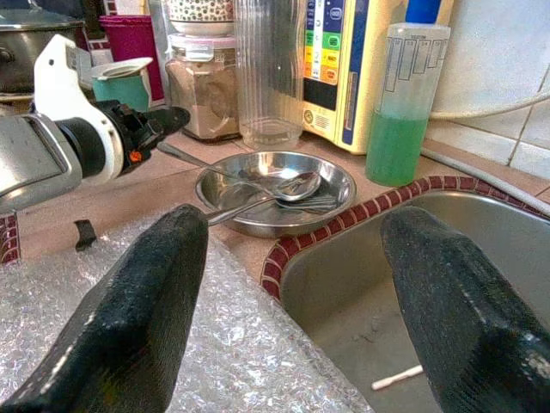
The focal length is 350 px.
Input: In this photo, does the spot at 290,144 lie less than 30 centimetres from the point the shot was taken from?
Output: no
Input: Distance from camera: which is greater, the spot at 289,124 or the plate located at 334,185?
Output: spot at 289,124
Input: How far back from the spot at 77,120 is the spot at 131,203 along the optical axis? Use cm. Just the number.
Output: 11
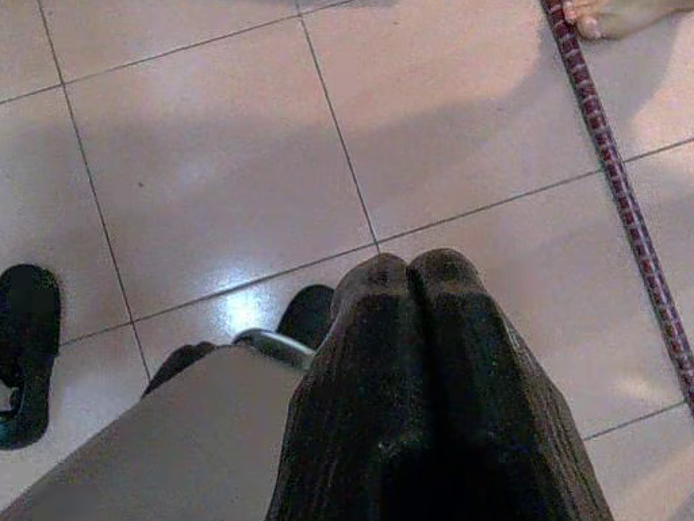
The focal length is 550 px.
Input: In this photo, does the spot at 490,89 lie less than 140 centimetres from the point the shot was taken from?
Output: yes
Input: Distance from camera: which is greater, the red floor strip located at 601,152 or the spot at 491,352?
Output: red floor strip located at 601,152
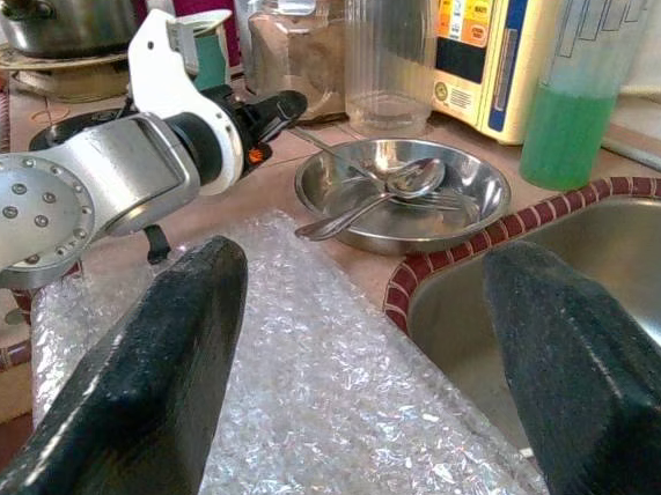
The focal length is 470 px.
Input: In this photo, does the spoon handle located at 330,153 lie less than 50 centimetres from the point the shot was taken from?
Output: yes
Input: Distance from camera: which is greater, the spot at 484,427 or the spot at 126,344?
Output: spot at 484,427
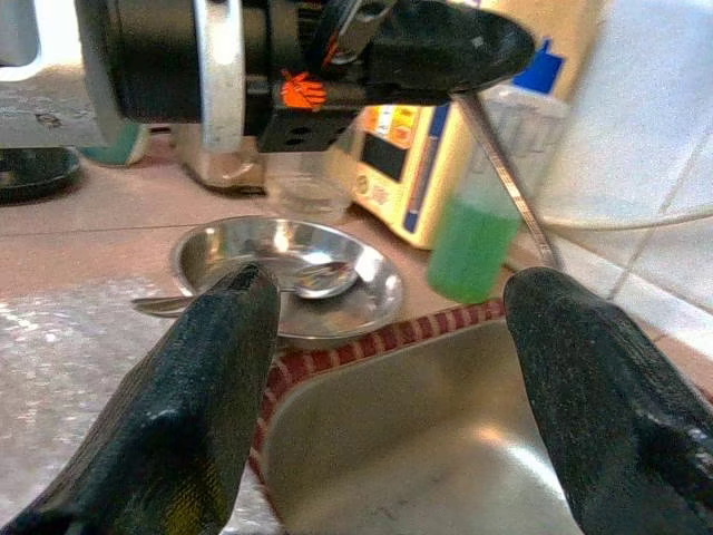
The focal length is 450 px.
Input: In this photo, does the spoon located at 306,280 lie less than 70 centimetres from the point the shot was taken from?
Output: yes
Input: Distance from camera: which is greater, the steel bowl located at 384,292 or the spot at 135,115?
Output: steel bowl located at 384,292
